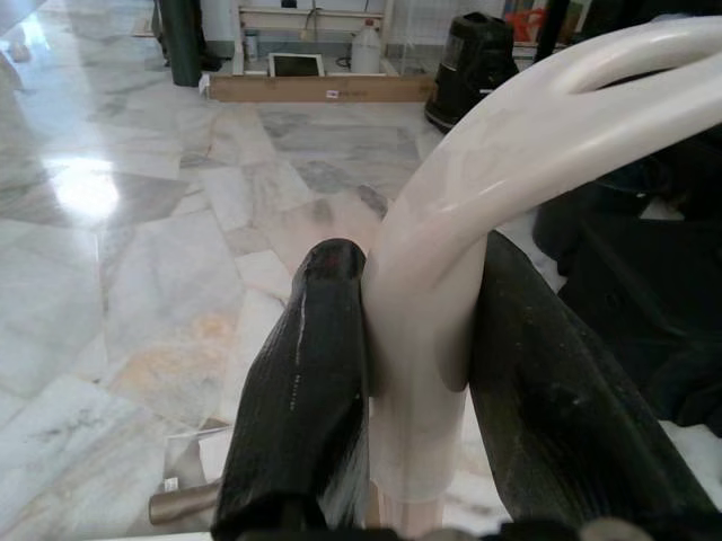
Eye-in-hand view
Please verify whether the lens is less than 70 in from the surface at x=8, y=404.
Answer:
yes
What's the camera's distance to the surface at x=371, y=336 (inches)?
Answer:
2.9 in
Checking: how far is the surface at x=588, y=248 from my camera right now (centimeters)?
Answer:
93.3 cm
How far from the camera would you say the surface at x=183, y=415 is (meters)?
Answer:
0.791 m
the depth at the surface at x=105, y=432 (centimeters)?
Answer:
75.6 cm
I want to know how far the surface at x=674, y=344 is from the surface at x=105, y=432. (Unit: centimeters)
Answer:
98.5 cm
